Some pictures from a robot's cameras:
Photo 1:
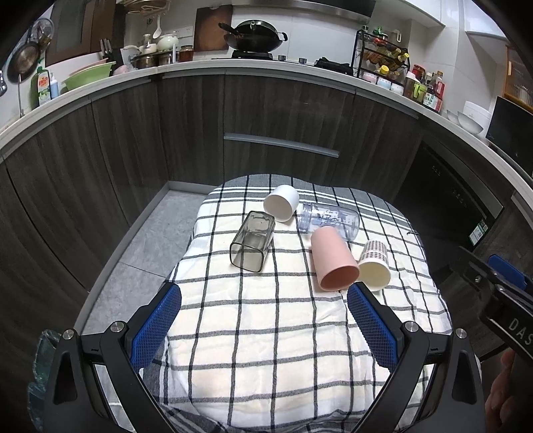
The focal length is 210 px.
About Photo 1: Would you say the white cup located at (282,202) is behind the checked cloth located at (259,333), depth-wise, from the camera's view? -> Yes.
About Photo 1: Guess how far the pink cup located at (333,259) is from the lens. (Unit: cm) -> Somewhere near 31.1 cm.
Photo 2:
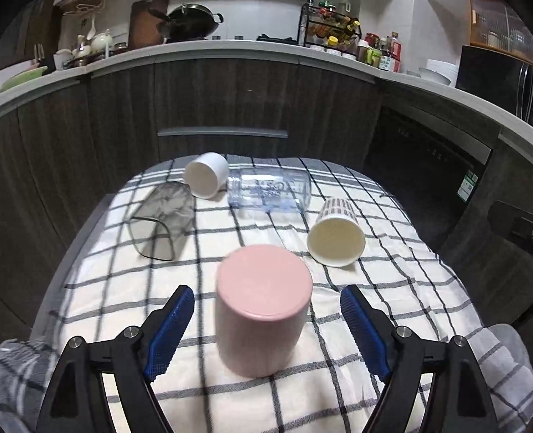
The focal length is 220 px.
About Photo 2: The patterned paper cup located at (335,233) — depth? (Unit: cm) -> It's roughly 25.3 cm from the lens.
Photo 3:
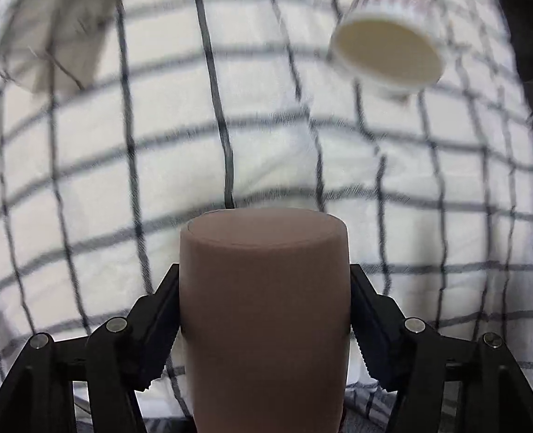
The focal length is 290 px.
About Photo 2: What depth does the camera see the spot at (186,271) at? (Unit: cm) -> 24.3 cm or so.
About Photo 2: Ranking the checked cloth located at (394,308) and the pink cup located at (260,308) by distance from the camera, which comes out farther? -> The checked cloth is the farther one.
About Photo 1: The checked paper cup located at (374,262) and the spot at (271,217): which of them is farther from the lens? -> That's the spot at (271,217).
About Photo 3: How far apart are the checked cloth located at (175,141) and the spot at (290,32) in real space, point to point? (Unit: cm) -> ~10.6 cm
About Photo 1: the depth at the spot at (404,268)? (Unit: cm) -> Looks like 38.2 cm.
